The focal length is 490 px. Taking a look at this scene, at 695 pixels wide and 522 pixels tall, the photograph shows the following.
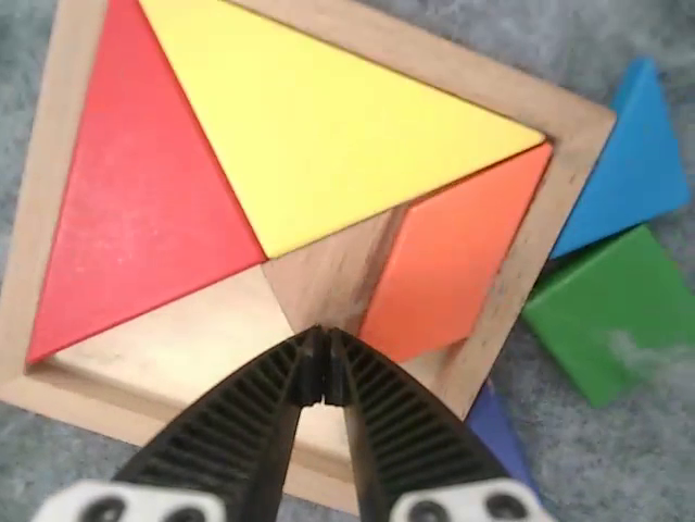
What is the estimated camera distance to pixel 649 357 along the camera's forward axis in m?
0.125

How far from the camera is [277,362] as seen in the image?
11.3cm

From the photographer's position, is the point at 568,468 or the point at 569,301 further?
the point at 568,468

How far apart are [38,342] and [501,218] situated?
0.119 m

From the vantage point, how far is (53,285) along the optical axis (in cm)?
12.3

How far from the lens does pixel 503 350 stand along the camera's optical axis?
5.33 inches

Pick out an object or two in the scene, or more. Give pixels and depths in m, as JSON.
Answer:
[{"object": "blue triangle", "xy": [640, 163], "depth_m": 0.112}, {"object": "green square", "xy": [603, 317], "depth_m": 0.123}]

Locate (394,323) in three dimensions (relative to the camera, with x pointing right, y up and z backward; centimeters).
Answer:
(1.3, -1.7, -12.1)

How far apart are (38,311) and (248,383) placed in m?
0.062

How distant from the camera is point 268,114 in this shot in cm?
11.0

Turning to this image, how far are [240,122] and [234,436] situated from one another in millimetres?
66

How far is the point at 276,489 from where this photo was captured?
98mm

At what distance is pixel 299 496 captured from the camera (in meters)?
0.137

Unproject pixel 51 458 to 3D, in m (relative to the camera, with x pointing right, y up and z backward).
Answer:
(-0.086, -0.060, -0.146)

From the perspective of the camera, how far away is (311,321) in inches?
4.94

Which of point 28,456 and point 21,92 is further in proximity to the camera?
point 28,456

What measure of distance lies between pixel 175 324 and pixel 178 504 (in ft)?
0.215
